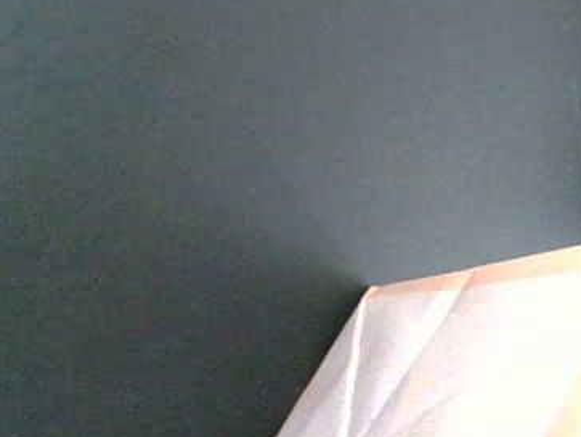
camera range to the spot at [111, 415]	18.9 cm
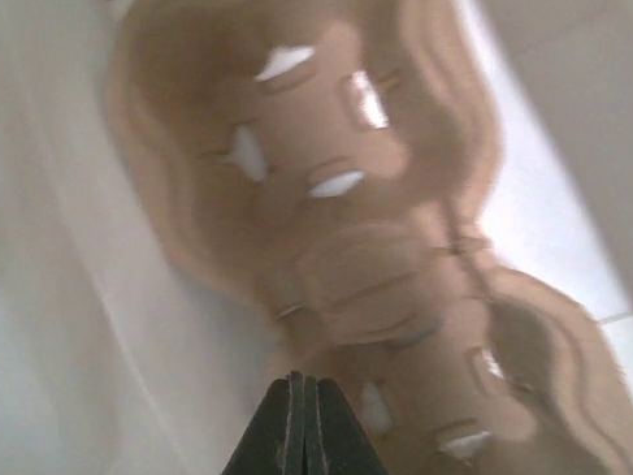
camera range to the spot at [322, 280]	15.6 cm
